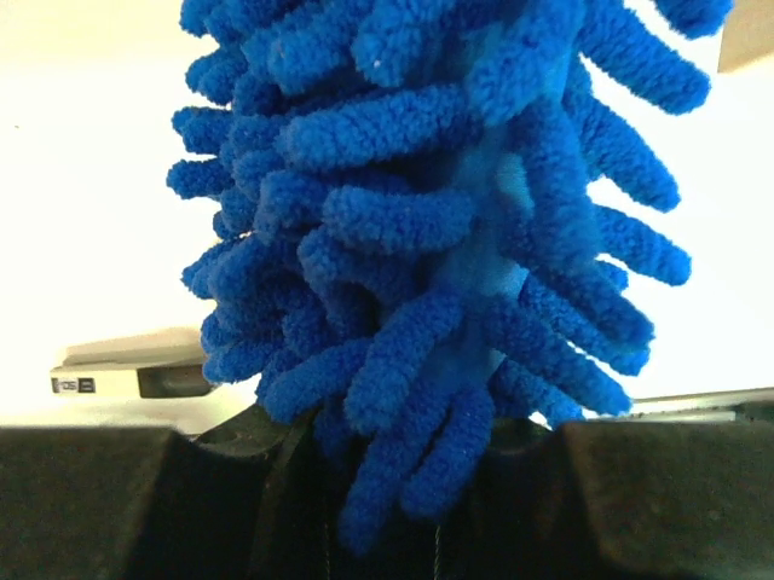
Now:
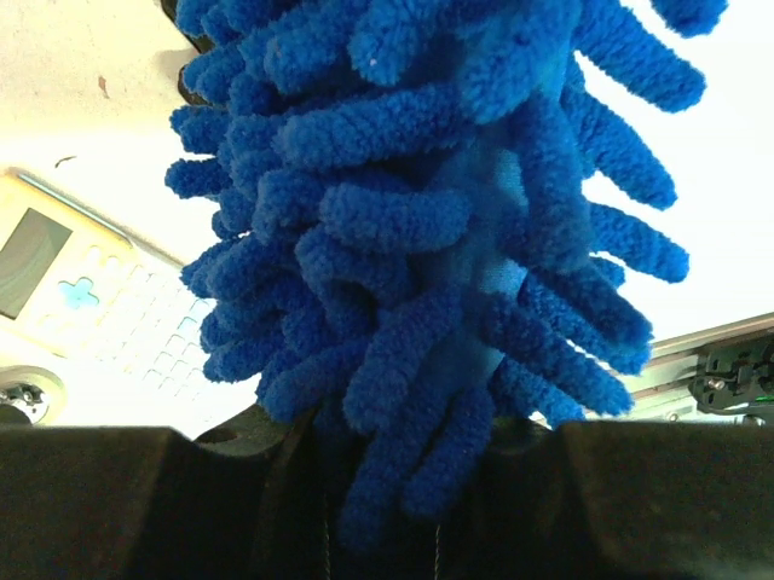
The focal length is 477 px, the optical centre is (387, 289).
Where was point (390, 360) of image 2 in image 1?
moved
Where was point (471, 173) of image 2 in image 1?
moved
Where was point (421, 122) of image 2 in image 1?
moved
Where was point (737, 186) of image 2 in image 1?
[762, 268]
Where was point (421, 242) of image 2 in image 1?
moved
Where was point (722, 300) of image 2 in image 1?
[756, 365]
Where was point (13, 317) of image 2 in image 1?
hidden
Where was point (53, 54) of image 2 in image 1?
hidden
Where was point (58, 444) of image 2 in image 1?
on the gripper
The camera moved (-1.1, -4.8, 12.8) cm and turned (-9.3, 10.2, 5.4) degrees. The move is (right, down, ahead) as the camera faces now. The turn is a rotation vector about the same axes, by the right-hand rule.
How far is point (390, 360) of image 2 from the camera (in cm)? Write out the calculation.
Same point in image 1: it moved, so can't triangulate
Depth by eye ≈ 7.0 cm
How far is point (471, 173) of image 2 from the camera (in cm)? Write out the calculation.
Same point in image 1: it moved, so can't triangulate
Depth by eye ≈ 7.1 cm
